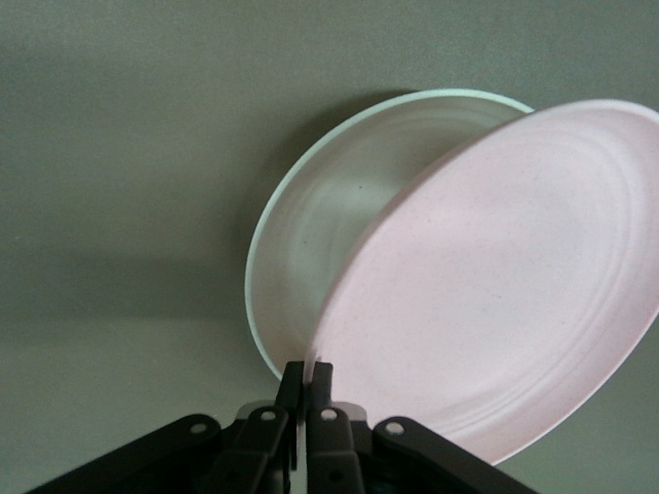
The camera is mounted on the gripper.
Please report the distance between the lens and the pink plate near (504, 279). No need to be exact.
18cm.
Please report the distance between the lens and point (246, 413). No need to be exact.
13cm.
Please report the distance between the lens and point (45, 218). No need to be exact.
19cm.
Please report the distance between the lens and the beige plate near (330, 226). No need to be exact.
21cm.
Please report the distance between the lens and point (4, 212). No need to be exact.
19cm.
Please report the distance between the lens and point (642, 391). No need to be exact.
33cm.
